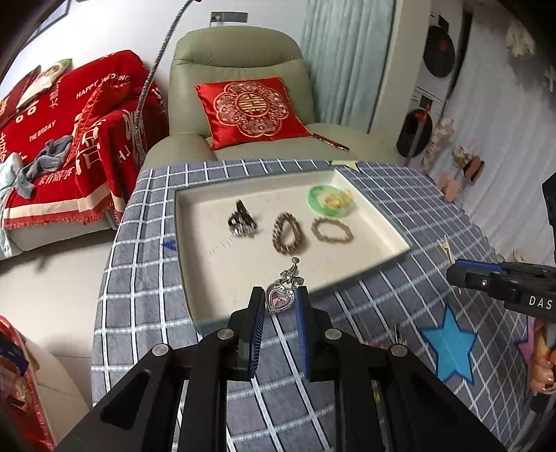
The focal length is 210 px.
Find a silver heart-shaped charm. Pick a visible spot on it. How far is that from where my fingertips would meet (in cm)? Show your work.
Where the fingertips would meet: pixel (280, 293), depth ≈ 13.1 cm
Silver heart-shaped charm: pixel (280, 297), depth ≈ 13.0 cm
Forward = object depth - fingertip depth = 13.0 - 13.1 = -0.1 cm
Right of the fingertips ≈ 0.1 cm
Down from the fingertips ≈ 0.2 cm
Distance = √(forward² + right² + down²) = √((-0.1)² + 0.1² + 0.2²) = 0.2 cm
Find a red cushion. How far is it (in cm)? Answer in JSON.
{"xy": [244, 110], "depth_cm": 73.2}
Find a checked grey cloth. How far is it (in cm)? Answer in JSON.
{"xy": [277, 411], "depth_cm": 14.4}
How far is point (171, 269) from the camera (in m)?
0.235
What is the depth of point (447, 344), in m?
0.191
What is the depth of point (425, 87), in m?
1.104
